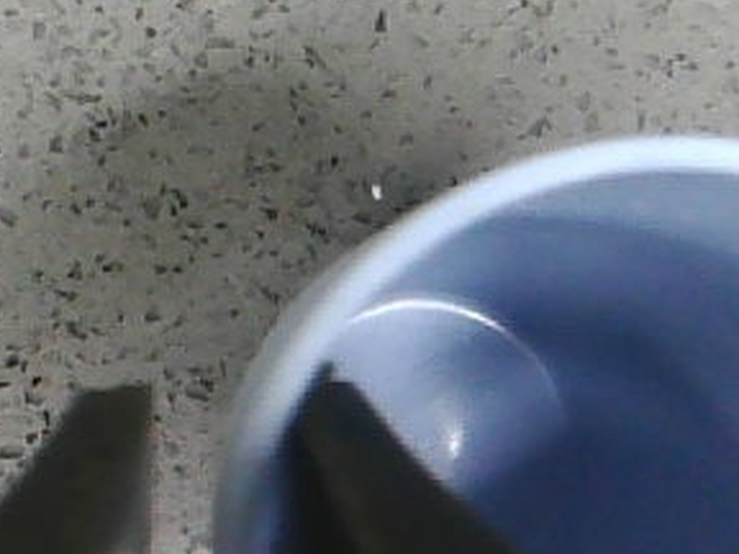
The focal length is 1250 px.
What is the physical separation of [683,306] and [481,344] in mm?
49

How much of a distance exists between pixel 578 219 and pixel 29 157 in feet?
0.31

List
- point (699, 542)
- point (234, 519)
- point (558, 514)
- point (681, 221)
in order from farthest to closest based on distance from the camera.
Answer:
point (558, 514)
point (699, 542)
point (681, 221)
point (234, 519)

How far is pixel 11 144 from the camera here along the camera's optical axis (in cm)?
19.7

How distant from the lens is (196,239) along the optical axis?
0.20m

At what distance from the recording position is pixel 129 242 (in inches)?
7.94

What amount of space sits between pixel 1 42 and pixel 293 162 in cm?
5.2

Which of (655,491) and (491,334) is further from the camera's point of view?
(491,334)

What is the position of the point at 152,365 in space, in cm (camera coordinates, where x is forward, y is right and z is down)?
(20.2, -3.5, 1.4)

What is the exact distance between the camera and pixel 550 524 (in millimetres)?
193

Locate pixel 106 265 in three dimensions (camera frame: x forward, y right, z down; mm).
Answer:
(201, -42, -2)

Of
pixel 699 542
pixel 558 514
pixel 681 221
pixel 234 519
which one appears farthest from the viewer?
pixel 558 514

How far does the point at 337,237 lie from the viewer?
0.689ft

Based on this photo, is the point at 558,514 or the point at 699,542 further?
the point at 558,514

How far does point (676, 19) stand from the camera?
22.5 cm

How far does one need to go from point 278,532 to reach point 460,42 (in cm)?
12.5

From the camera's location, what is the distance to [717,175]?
121mm

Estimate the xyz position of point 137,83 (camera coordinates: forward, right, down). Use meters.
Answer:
(0.202, -0.038, -0.032)

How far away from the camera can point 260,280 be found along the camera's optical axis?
0.21 metres

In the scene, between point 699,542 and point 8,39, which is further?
point 8,39

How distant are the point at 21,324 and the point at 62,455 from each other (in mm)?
101

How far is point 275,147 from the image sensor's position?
208 mm
